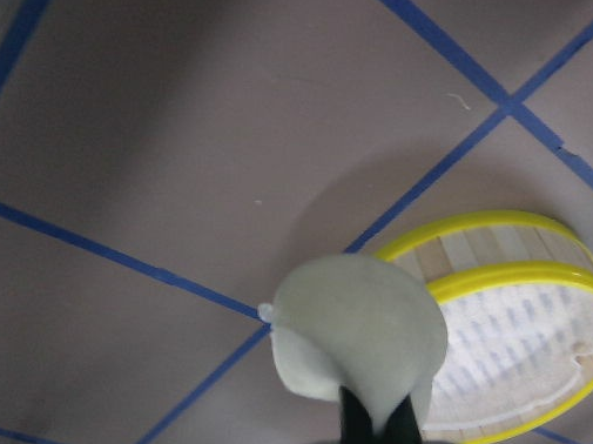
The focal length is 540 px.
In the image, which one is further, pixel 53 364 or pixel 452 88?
pixel 53 364

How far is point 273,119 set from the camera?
0.32 m

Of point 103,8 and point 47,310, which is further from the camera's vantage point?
point 47,310

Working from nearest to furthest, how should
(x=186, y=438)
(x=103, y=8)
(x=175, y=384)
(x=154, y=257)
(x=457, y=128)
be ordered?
(x=103, y=8) < (x=457, y=128) < (x=154, y=257) < (x=175, y=384) < (x=186, y=438)

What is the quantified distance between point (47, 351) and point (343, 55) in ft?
1.04

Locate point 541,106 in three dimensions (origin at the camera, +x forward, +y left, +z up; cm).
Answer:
(32.7, -15.2, 7.2)

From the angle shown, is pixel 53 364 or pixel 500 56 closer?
pixel 500 56

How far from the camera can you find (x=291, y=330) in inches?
5.70

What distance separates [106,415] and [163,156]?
28.0 cm

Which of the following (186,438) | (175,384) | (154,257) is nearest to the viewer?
(154,257)

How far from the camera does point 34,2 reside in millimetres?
265

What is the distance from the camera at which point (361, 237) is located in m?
0.39

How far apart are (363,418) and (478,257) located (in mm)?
241

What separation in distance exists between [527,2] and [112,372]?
402 mm

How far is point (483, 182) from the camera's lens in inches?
14.31

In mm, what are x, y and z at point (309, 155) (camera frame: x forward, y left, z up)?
(335, -8, 41)

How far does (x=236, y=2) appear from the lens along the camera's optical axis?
272 millimetres

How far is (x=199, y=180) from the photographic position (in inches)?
13.36

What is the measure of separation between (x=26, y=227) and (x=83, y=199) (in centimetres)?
4.4

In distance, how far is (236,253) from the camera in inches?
15.04

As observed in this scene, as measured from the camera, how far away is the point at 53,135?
31.2 centimetres

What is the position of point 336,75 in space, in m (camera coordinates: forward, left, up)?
(0.302, -0.022, 0.082)

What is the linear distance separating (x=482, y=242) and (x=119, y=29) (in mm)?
255
